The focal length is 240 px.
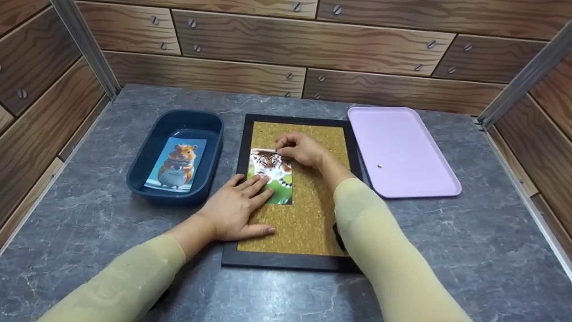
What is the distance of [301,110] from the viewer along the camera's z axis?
73.1 cm

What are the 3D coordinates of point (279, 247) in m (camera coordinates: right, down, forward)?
(0.004, 0.178, 0.472)

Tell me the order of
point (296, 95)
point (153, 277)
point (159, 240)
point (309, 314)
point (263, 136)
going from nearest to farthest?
point (153, 277), point (159, 240), point (309, 314), point (263, 136), point (296, 95)

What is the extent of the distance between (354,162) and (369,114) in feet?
0.64

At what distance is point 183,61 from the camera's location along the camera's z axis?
0.70 metres

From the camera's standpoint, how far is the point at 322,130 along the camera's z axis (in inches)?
26.42

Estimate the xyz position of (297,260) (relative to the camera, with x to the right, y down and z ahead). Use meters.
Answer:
(0.039, 0.200, 0.463)

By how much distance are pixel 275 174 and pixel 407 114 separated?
0.45 metres

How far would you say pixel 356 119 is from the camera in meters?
0.70

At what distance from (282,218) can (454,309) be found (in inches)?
11.96

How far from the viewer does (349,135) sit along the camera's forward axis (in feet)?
2.19

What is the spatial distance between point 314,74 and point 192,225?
0.53 m

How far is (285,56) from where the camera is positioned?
26.25 inches

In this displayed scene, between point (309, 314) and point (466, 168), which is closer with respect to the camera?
point (309, 314)

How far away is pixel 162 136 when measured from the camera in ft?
1.96

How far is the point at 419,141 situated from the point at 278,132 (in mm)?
387

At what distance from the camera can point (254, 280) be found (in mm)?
448

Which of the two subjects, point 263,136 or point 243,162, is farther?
point 263,136

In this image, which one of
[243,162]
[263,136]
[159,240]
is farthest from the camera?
[263,136]

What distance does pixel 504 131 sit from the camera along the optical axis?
74.2cm

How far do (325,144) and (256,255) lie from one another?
1.084 ft

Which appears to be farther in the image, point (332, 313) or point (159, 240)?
point (332, 313)

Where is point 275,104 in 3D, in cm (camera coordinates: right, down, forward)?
(-0.4, -15.9, 74.7)
